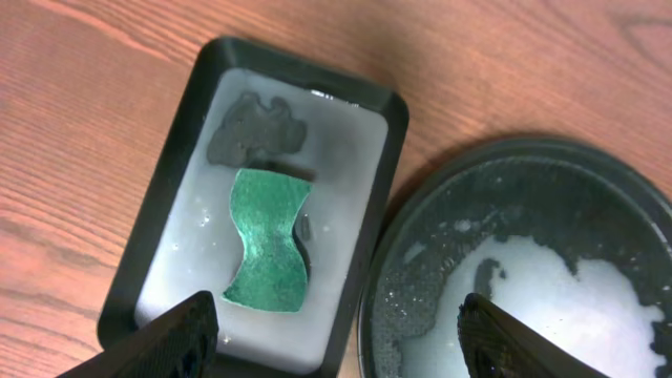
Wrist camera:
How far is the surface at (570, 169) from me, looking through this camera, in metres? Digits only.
0.345

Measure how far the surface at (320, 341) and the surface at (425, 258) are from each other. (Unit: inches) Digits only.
4.8

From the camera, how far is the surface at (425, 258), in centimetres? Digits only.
31.9

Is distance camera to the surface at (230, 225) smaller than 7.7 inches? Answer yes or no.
no

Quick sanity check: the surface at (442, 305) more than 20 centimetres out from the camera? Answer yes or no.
yes

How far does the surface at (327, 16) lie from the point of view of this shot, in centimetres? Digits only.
34.0

